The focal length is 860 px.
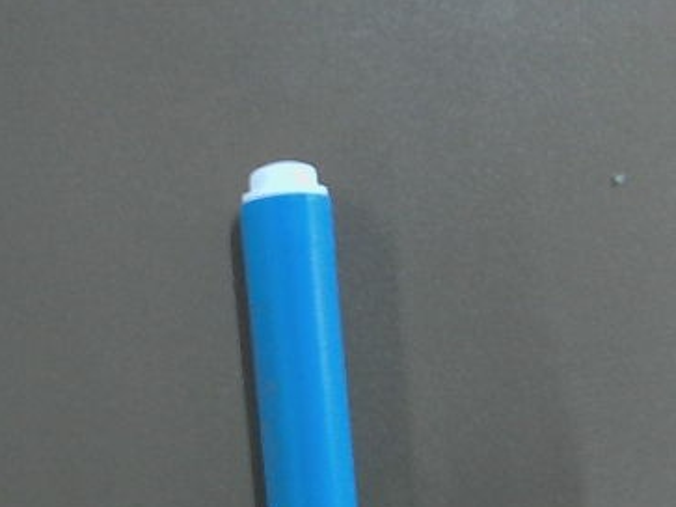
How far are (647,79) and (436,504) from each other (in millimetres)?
84

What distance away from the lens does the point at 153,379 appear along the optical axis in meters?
0.148

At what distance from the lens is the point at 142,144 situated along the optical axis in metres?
0.151

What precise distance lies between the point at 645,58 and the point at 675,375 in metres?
0.056

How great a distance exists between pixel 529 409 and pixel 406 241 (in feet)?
0.120

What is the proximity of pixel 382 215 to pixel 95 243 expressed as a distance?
0.166ft

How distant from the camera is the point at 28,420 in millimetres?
145

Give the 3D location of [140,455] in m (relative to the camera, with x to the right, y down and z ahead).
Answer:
(-0.035, 0.035, 0.147)

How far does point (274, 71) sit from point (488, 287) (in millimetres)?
54

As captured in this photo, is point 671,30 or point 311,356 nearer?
point 311,356

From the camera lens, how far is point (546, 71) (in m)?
0.158

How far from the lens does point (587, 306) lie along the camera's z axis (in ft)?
0.510

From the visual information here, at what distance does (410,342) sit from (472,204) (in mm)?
27

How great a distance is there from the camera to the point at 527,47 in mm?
158

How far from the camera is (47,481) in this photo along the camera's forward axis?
145mm

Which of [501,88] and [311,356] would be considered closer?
[311,356]

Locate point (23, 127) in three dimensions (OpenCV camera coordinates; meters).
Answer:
(-0.055, -0.022, 0.149)

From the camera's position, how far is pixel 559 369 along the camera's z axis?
0.154m

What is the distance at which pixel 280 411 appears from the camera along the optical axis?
137 millimetres

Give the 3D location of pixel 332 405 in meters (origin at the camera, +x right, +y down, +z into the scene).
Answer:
(-0.001, 0.025, 0.138)
